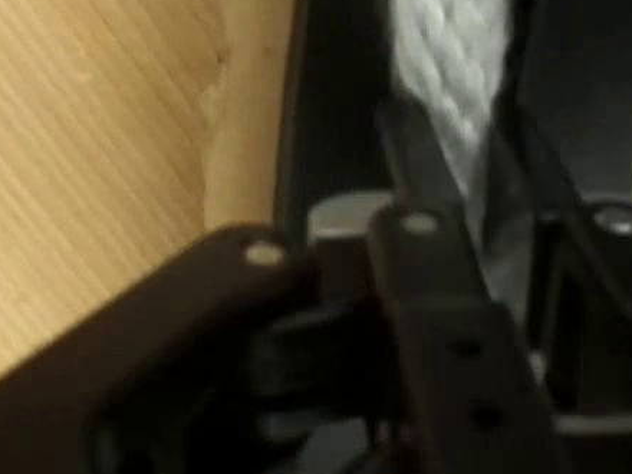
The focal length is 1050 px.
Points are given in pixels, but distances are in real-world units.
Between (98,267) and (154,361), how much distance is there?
176 mm

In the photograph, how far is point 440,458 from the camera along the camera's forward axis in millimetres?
83

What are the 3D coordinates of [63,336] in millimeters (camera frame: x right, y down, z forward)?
(-25, 10, 106)

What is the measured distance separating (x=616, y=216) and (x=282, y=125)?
6.8cm

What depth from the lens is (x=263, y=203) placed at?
0.190m

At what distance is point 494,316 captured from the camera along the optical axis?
10.3cm

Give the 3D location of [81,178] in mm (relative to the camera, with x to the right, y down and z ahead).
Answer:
(-59, -15, 264)

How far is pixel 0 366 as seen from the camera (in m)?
0.282

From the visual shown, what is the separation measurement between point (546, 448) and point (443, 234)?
0.046 metres

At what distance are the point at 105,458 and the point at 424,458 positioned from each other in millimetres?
29

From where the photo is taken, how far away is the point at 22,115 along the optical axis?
0.842 ft

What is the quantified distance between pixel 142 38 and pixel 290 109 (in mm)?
87

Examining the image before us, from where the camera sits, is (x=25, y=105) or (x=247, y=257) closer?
(x=247, y=257)

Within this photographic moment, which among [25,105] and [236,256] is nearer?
[236,256]

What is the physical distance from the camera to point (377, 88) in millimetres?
175

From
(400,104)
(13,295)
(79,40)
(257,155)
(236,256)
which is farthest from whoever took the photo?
(13,295)

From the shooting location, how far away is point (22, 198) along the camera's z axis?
26.5cm

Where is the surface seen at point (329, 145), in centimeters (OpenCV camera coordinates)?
(0.2, -1.6, 17.8)

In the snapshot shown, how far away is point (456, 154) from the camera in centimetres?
16.5

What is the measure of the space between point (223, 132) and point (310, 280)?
82 mm

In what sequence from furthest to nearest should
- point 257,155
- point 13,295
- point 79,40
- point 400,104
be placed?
point 13,295, point 79,40, point 257,155, point 400,104

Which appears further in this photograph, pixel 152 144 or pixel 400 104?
pixel 152 144

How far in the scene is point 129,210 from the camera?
26.8cm
